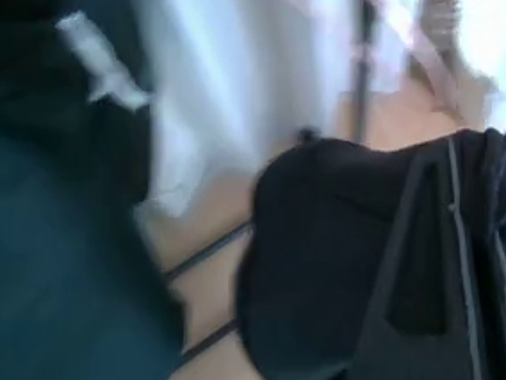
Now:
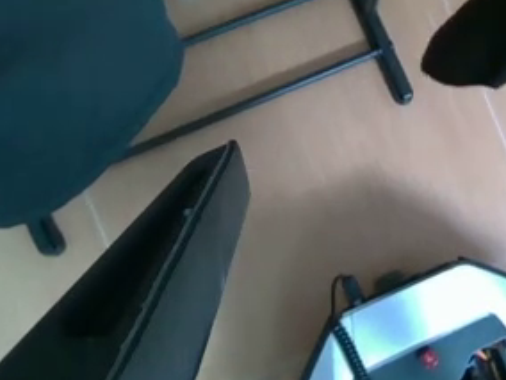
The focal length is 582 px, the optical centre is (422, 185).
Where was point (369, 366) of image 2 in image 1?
out of view
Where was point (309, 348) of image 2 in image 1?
out of view
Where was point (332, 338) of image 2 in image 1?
out of view
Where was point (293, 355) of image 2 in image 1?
out of view
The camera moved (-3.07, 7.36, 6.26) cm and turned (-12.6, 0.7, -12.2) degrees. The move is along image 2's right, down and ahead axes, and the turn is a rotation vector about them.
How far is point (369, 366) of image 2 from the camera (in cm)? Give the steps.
Same point in image 1: out of view, so can't triangulate
Depth ≈ 95.8 cm
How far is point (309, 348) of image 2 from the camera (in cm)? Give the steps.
Same point in image 1: out of view, so can't triangulate
Depth ≈ 119.3 cm
